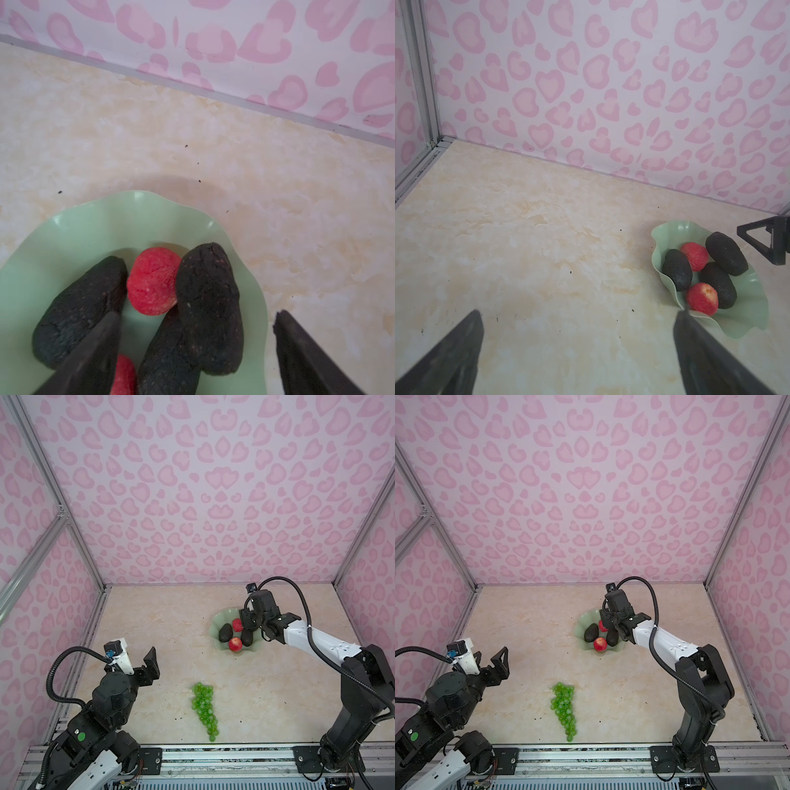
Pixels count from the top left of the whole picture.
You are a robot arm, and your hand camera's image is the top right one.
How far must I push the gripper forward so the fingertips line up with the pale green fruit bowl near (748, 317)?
roughly 19.3 centimetres
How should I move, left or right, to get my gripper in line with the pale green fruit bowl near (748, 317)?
right
